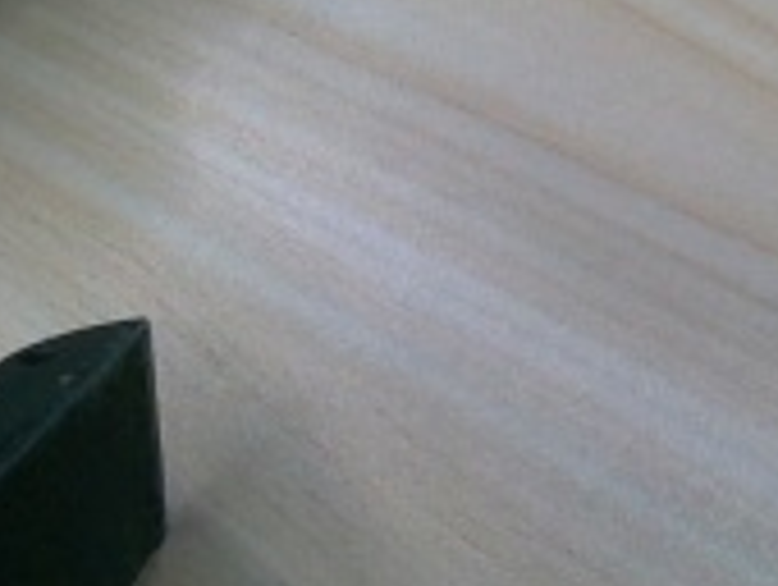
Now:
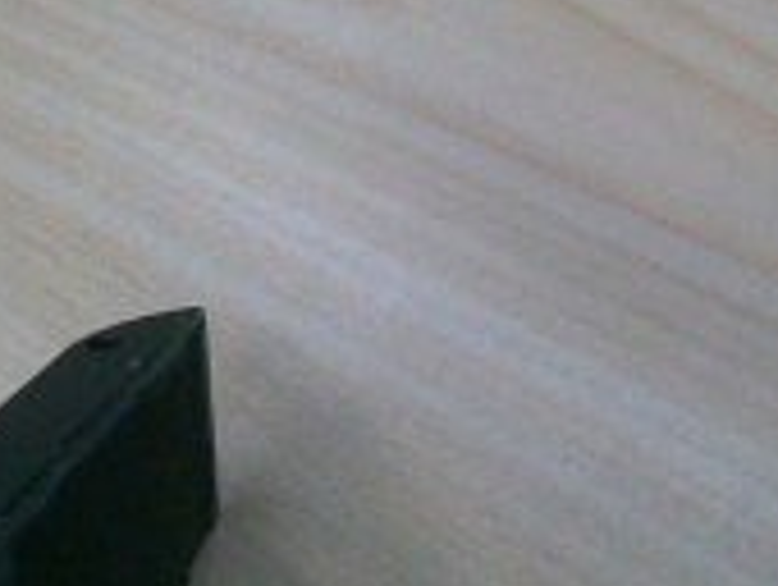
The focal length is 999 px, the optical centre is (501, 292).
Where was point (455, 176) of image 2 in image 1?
[471, 159]
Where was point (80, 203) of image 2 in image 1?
[88, 183]
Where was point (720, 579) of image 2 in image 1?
[740, 576]
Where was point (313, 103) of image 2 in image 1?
[326, 82]
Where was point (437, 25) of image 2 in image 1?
[453, 4]
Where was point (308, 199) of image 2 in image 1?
[321, 181]
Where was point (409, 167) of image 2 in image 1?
[424, 149]
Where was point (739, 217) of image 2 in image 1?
[762, 205]
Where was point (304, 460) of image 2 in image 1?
[315, 449]
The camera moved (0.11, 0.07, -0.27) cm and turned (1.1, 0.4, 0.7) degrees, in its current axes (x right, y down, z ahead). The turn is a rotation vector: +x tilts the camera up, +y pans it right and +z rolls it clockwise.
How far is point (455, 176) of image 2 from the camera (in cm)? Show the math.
Match in image 1: (471, 159)
Lens distortion: small
Without the rotation = (471, 159) rotated by (-1.1, -0.4, -0.7) degrees = (463, 179)
Parallax in x = 463 - 455 = 8 px, too small to triangulate
Estimated depth ~ 12.4 cm
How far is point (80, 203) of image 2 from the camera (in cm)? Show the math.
Match in image 1: (88, 183)
Lens distortion: small
Without the rotation = (88, 183) rotated by (-1.1, -0.4, -0.7) degrees = (79, 207)
Parallax in y = 207 - 203 = 4 px, too small to triangulate
Estimated depth ~ 12.2 cm
